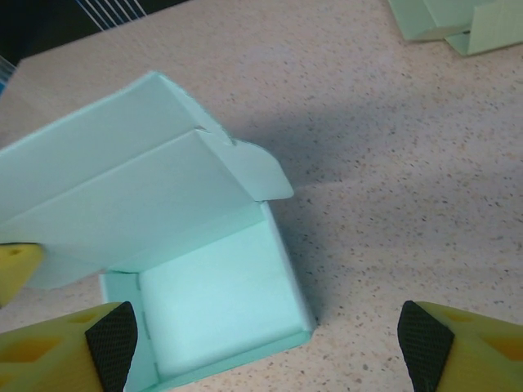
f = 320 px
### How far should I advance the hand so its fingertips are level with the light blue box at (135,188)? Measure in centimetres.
10.4 centimetres

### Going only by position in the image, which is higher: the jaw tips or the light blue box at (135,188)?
the light blue box at (135,188)

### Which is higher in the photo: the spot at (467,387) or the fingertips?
the fingertips

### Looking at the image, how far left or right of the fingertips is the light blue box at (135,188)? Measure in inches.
left 3.0 inches

